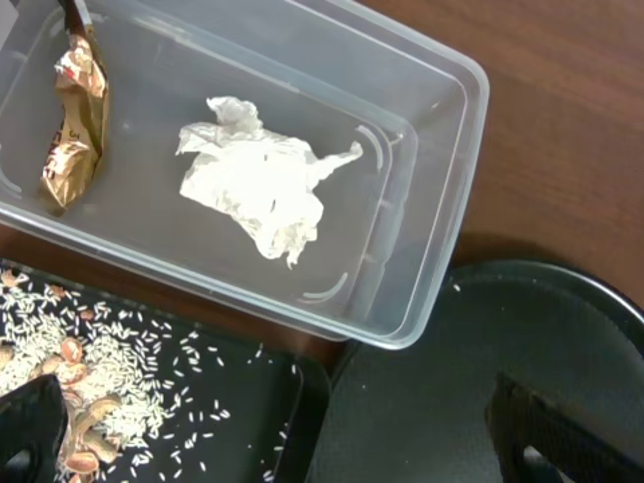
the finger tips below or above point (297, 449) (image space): Above.
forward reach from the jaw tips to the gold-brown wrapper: 21.0cm.
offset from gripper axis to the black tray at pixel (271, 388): Left 0.6cm; down 17.0cm.
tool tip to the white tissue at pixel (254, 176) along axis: 21.6cm.
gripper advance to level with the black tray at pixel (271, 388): 17.5cm.
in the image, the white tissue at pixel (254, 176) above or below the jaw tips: Above.
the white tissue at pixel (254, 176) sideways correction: Left 1.7cm.
